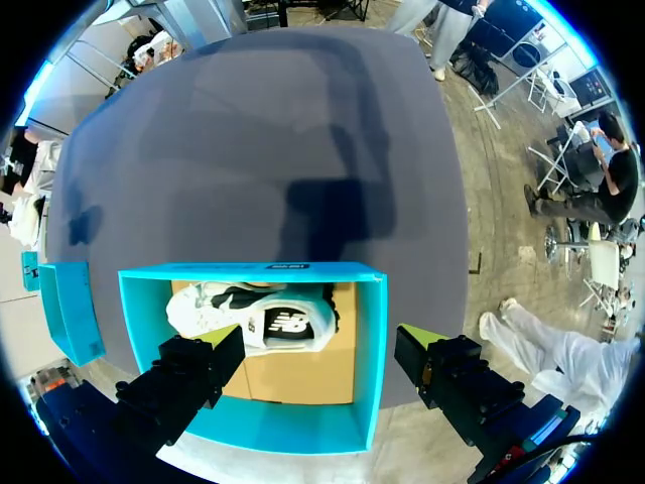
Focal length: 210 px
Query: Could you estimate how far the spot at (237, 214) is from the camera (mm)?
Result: 350 millimeters
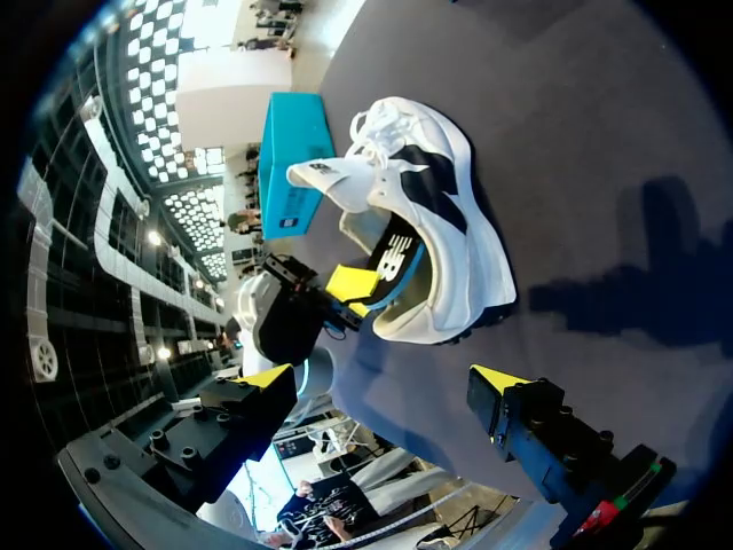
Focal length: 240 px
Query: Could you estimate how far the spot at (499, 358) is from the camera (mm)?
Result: 224 millimeters
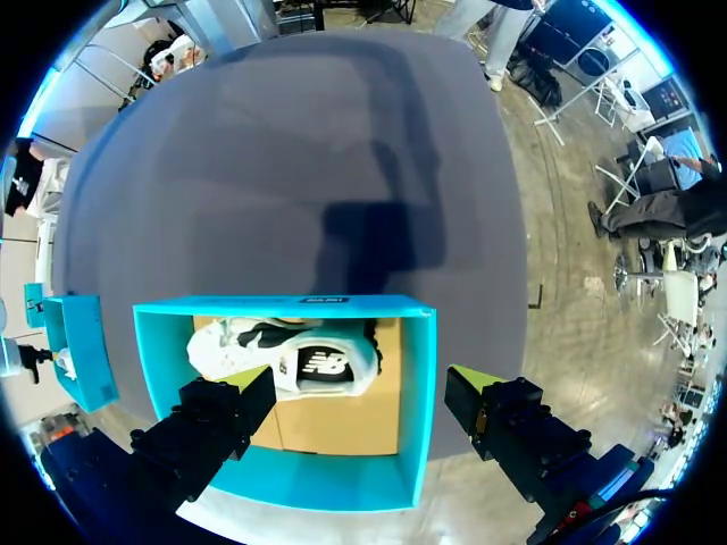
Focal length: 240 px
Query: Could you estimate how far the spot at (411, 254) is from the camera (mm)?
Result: 353 millimeters
